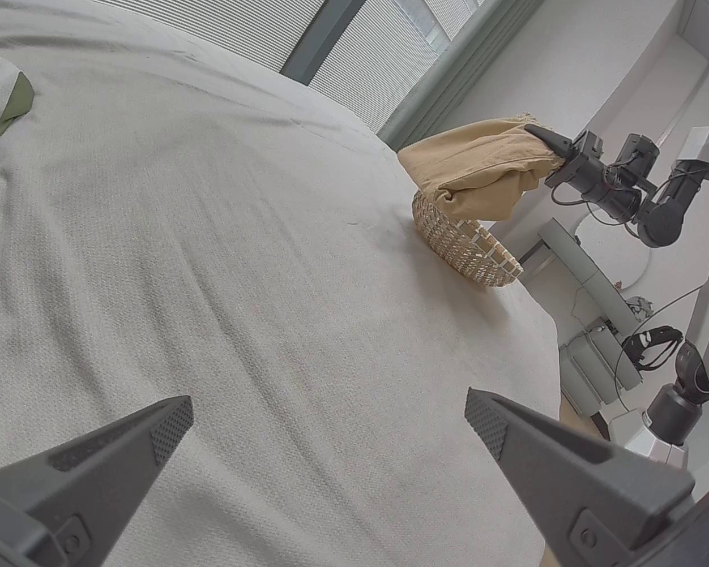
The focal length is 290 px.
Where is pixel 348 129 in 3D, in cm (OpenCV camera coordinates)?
(-1.2, -51.9, 90.9)

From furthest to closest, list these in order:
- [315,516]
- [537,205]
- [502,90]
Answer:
[537,205]
[502,90]
[315,516]

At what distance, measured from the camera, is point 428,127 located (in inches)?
70.90

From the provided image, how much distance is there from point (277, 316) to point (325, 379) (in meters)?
0.058

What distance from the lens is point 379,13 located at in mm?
1055

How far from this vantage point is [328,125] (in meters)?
0.749

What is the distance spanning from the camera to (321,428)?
6.96 inches

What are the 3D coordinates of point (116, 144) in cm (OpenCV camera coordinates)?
(-21.5, -12.3, 19.5)

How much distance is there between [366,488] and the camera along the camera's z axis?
0.166m

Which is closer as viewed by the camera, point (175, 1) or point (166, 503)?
point (166, 503)

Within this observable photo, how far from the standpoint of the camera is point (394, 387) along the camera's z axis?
24.7cm

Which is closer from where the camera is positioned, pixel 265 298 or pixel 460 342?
pixel 265 298

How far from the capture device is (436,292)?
1.405ft

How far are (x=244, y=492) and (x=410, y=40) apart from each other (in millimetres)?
1859

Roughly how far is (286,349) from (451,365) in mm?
206

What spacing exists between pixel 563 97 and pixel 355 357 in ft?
7.100

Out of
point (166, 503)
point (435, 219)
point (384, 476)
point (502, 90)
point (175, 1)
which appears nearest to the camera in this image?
point (166, 503)

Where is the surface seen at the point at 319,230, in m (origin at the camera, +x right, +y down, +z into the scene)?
(-0.040, -0.061, 0.332)

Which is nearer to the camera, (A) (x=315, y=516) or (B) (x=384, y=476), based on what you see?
(A) (x=315, y=516)

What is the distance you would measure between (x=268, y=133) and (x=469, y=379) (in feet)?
1.500

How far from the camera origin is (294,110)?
639 mm

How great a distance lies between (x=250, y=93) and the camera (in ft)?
1.701

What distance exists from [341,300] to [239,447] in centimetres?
16.3
